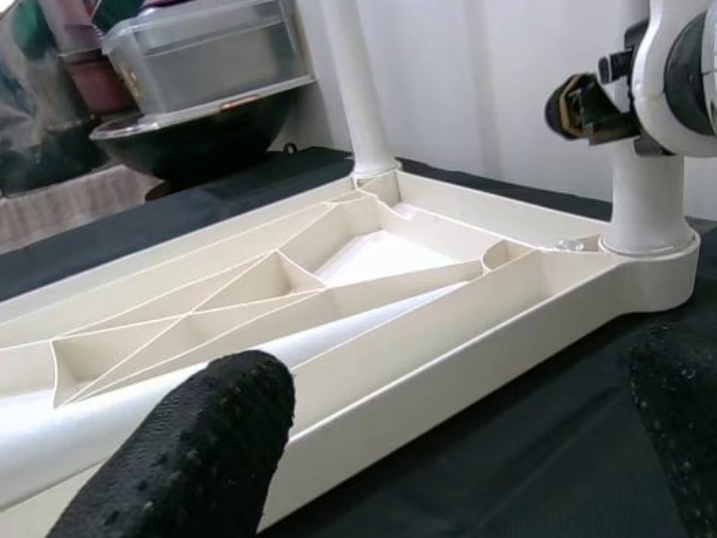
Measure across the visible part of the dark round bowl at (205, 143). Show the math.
Actual span ≈ 26.6 cm
Opposite edges: (115, 157), (278, 132)
Span in pixels = √((278 − 115)² + (157 − 132)²) = 165 px
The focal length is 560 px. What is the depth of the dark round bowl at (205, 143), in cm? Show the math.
Depth = focal length × actual span ÷ span in pixels = 560 × 26.6 ÷ 165 = 90.3 cm
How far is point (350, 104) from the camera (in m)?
0.54
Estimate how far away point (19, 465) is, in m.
0.22
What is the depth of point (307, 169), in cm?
79.7
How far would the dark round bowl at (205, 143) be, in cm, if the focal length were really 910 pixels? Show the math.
Depth = focal length × actual span ÷ span in pixels = 910 × 26.6 ÷ 165 = 146.7 cm
